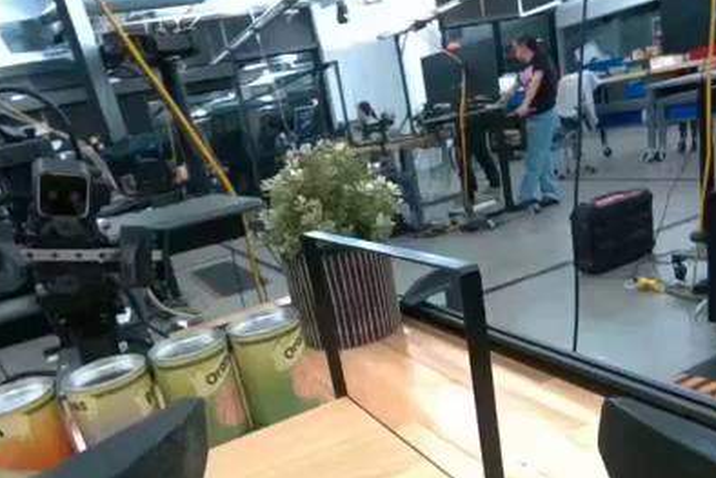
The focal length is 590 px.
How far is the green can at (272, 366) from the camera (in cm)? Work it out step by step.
Physical size ≈ 6.3 cm
Edges: (241, 375), (309, 357)
Size in pixels = sqrt((309 - 241)^2 + (375 - 357)^2) = 70 px
Depth = focal length * physical size / size in pixels = 590 * 6.3 / 70 = 53.1 cm
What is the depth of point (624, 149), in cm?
489.8
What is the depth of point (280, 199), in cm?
65.4
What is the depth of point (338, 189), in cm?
64.4
